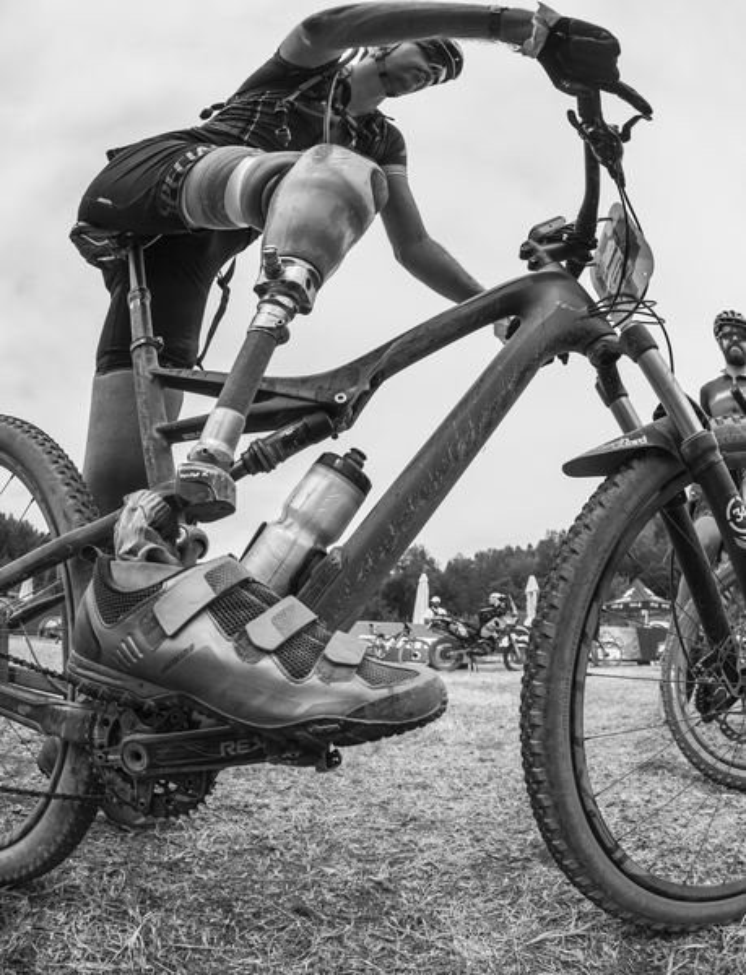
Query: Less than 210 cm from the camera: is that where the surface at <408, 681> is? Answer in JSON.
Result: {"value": true}
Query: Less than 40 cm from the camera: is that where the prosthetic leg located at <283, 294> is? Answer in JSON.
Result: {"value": false}
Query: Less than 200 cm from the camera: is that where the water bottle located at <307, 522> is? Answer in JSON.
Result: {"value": true}
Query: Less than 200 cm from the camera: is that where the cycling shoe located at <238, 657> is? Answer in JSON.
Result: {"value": true}
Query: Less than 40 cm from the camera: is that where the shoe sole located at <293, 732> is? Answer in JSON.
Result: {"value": false}
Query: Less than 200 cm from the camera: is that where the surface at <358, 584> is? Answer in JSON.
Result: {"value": true}
